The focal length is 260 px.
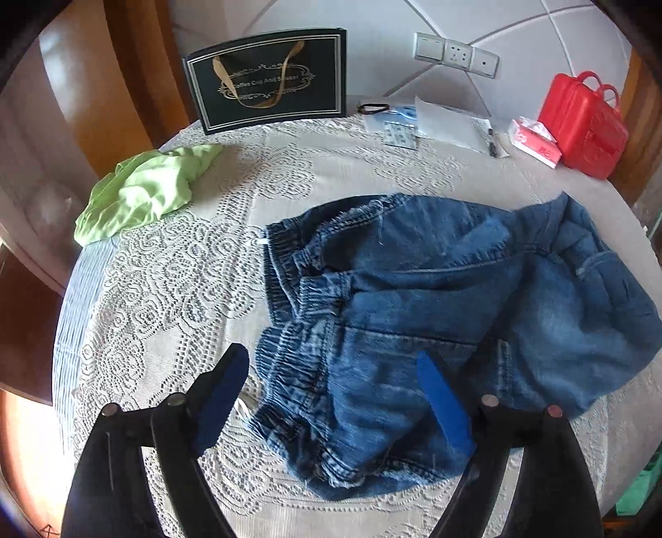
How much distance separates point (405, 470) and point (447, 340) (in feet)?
0.324

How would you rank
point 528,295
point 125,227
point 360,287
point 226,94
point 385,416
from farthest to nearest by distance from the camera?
1. point 226,94
2. point 125,227
3. point 528,295
4. point 360,287
5. point 385,416

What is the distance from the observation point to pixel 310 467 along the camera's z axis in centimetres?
13.8

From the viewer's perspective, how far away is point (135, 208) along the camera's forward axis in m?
0.273

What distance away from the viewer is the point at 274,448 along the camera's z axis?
0.478ft

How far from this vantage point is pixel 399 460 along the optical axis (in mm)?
140

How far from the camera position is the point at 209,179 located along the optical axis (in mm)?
314

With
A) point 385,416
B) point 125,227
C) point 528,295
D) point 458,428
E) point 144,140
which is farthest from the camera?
point 144,140

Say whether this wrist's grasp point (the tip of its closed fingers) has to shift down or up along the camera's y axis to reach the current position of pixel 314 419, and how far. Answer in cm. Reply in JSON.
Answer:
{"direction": "down", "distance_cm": 5.7}

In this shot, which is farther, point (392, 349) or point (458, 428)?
point (392, 349)

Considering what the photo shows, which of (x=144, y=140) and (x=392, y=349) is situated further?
(x=144, y=140)

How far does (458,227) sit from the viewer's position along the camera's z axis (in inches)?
9.31

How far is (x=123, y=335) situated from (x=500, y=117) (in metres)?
1.006

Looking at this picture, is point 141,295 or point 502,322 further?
point 141,295

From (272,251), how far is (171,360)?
0.464ft

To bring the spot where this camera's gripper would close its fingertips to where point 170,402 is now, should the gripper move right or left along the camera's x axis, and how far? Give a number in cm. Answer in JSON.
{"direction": "left", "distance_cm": 5.2}

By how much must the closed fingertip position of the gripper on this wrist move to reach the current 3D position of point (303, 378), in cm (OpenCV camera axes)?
(-1.8, 3.1, 3.1)

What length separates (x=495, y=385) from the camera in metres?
0.172

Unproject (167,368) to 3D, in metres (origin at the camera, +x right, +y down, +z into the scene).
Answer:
(-0.150, 0.082, 0.189)

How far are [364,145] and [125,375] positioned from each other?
425 millimetres

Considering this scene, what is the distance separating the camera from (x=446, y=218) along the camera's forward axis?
0.794ft

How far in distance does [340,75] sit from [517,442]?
18.50 inches

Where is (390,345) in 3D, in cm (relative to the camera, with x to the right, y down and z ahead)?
(3.9, 4.2, 15.5)

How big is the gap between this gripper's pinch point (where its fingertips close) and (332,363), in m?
0.033

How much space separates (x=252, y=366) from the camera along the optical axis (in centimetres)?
19.3

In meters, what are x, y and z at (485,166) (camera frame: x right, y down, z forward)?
(0.251, -0.183, 0.325)

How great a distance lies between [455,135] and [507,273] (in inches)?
12.46
